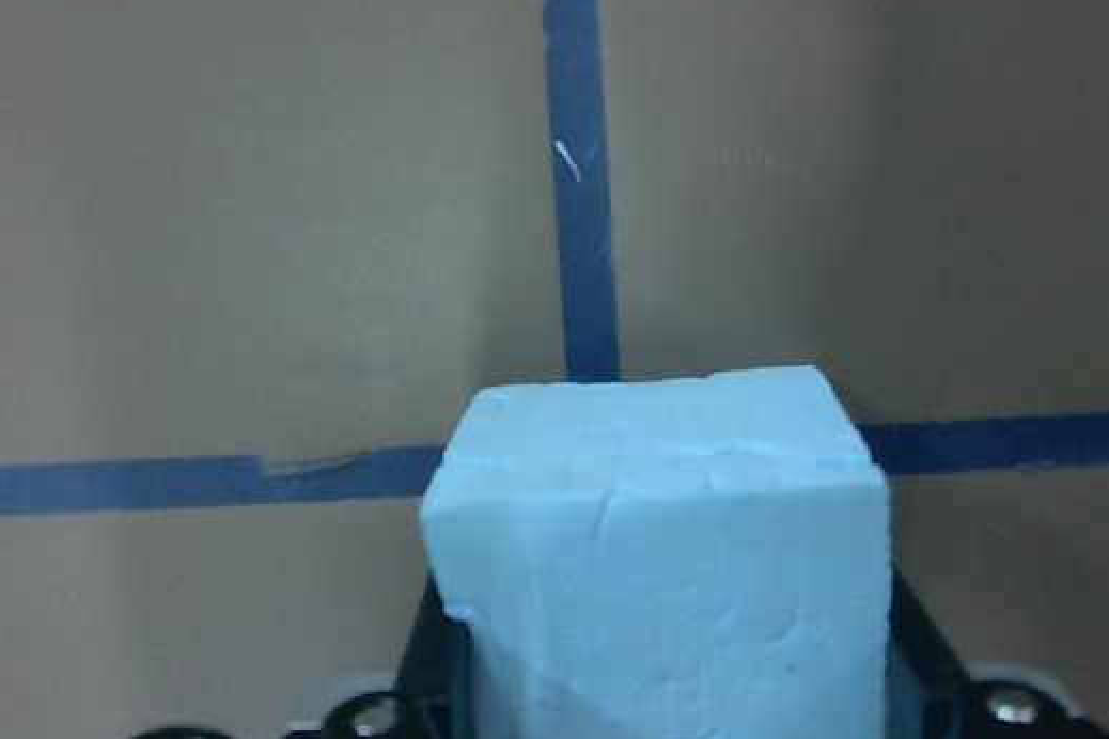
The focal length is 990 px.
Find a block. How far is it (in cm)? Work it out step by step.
Position in the image: (659, 554)
Endpoints: (432, 564), (887, 564)
Span in the image = 887 - 432 = 455 px
Physical span ~ 5.6 cm
Distance = focal length * physical span / span in the image = 990 * 5.6 / 455 = 12.2 cm
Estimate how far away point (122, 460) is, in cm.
19.0
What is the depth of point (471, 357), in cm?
18.4
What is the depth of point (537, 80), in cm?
17.7
